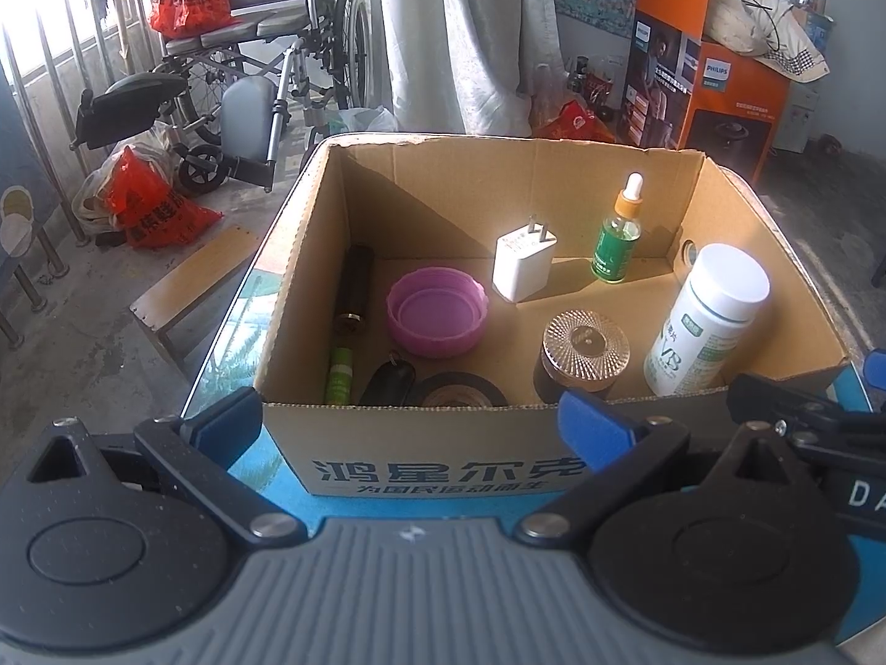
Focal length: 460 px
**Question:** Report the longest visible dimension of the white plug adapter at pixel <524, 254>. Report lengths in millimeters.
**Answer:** I make the white plug adapter at pixel <524, 254> about 70mm.

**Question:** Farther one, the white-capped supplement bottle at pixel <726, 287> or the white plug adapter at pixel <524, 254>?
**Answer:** The white plug adapter.

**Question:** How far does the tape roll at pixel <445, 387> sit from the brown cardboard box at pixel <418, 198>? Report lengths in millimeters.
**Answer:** Around 158mm, point to point.

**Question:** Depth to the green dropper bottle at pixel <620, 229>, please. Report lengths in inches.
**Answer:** Roughly 13.9in from the viewpoint.

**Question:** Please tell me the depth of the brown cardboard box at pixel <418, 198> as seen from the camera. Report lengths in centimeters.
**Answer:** It's 37.8cm away.

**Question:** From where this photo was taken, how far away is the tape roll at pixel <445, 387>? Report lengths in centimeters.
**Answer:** Depth: 30.8cm.

